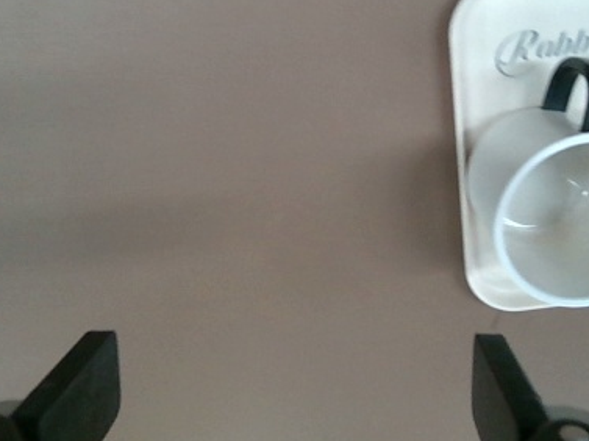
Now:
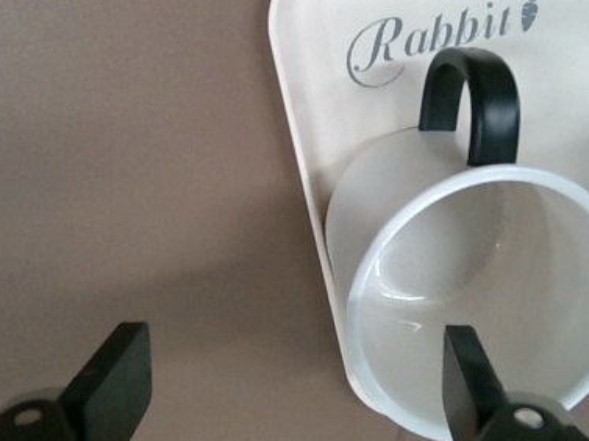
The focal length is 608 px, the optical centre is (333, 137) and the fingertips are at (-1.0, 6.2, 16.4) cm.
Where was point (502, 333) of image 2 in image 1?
[581, 253]
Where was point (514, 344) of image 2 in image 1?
[588, 259]
